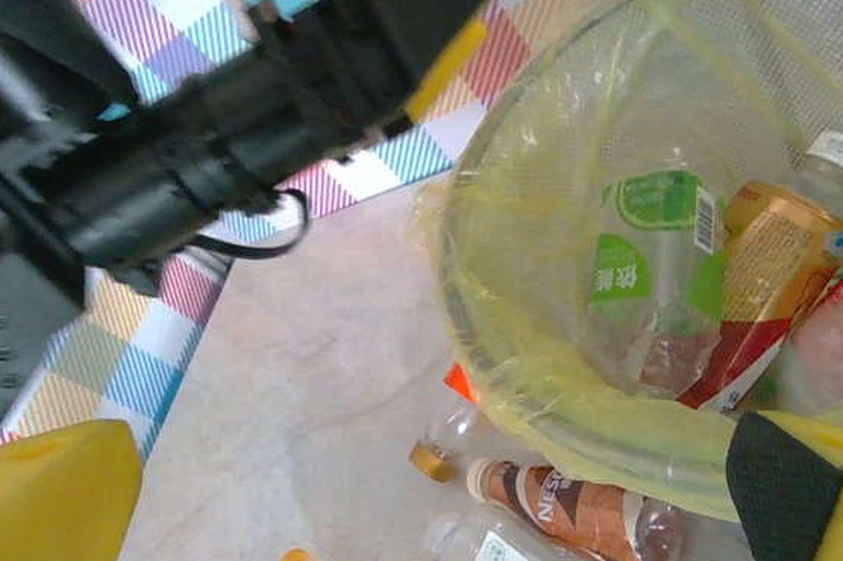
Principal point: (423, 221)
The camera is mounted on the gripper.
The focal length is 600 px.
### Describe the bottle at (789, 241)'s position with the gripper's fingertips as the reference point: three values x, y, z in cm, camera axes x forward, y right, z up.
[22.4, 19.5, 2.4]

